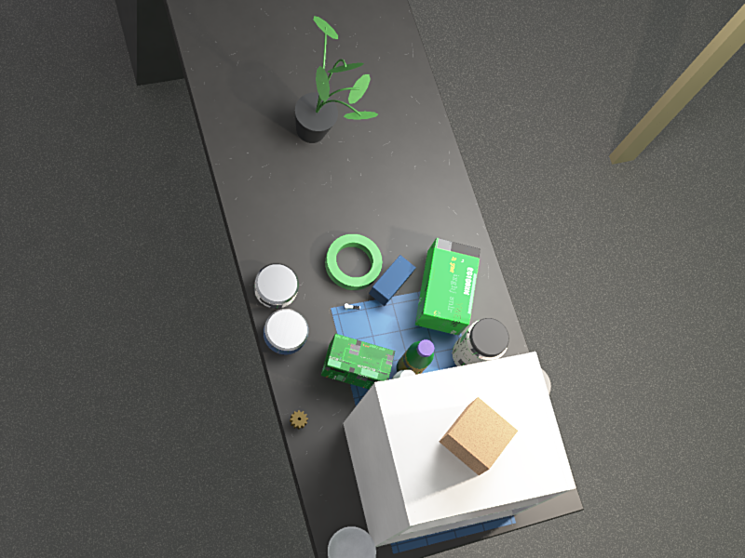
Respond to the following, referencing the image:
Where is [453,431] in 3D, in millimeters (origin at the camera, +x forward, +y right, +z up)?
(1741, 130, -245)

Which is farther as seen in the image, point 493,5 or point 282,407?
point 493,5

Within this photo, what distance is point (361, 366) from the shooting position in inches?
80.76

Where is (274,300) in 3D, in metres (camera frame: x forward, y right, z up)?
(2.104, -0.190, -0.042)

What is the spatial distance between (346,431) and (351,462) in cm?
6.0

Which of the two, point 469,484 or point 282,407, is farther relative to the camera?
point 282,407

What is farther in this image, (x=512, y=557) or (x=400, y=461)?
(x=512, y=557)

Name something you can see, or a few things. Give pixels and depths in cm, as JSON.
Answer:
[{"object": "box", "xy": [357, 362], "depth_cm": 205.3}]

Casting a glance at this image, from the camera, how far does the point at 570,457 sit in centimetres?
311.9

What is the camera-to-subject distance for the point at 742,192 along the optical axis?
3.553 metres

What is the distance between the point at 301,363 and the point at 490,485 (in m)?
0.496

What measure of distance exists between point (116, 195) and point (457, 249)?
4.322 feet

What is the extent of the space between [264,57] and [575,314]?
139.7 centimetres

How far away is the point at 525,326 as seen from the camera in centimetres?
323.2

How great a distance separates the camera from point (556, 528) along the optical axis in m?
3.038

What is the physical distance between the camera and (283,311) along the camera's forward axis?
210.1 centimetres

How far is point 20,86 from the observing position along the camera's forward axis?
3.177 m

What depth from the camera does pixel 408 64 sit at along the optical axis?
7.846 feet
